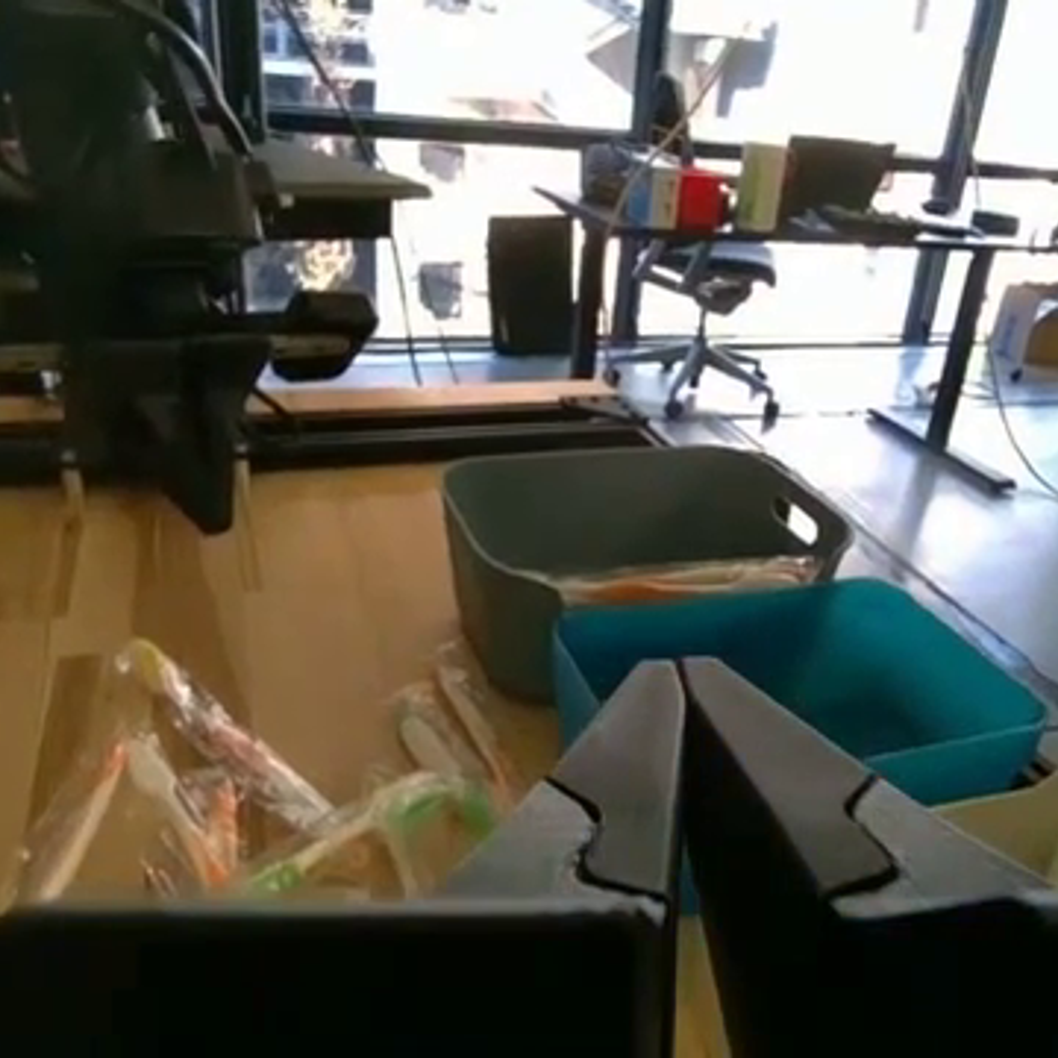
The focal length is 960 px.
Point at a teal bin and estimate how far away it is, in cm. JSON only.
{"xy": [839, 645], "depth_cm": 48.3}
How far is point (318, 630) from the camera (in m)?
0.513
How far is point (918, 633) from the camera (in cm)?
45.6
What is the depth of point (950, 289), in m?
4.220
